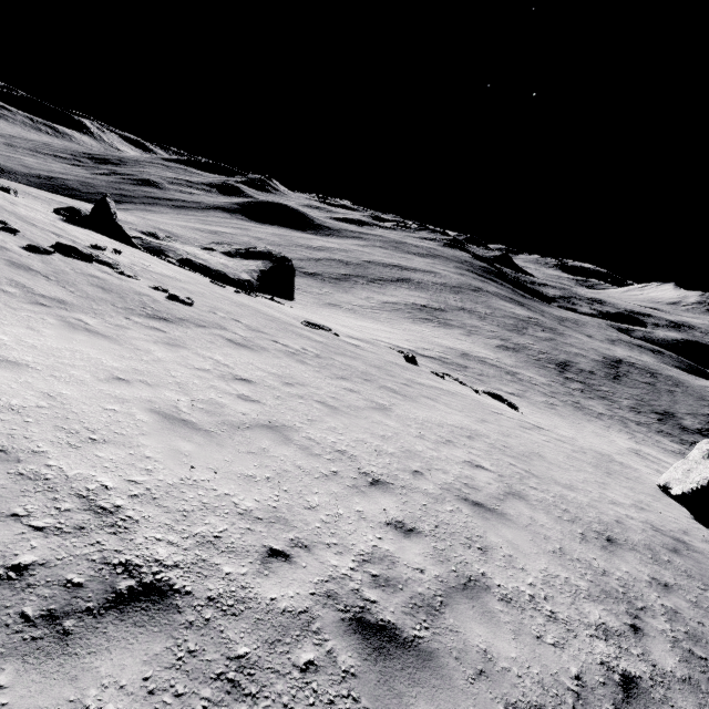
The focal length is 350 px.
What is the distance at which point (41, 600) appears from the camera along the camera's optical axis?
255 cm

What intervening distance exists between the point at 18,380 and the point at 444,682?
20.3 feet

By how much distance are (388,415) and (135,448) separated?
687 centimetres

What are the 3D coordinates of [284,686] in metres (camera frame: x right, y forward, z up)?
(-0.57, 2.87, -2.68)

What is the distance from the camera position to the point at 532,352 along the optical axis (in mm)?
48781

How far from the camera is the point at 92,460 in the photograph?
397cm

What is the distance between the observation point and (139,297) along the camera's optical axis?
11.6m

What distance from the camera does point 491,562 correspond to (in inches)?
225

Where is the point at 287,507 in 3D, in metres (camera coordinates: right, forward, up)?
(-0.94, 4.96, -2.15)

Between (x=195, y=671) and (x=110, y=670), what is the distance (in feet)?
1.88

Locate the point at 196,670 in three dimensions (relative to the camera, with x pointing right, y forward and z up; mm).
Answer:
(-1186, 2664, -2377)

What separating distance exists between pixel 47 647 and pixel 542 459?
40.9ft

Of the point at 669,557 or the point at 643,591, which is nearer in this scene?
the point at 643,591

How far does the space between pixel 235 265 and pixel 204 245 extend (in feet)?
53.7

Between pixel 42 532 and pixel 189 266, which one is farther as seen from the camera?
pixel 189 266

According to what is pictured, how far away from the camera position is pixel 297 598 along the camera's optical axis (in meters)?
3.59

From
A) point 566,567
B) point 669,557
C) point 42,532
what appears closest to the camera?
point 42,532

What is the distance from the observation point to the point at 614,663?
477 cm

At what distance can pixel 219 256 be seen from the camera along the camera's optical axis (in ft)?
161

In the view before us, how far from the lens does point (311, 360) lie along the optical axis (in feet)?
42.0

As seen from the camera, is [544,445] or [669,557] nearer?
[669,557]

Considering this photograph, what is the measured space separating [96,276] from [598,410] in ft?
129

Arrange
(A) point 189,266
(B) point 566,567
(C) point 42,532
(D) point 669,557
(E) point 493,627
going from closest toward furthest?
(C) point 42,532
(E) point 493,627
(B) point 566,567
(D) point 669,557
(A) point 189,266
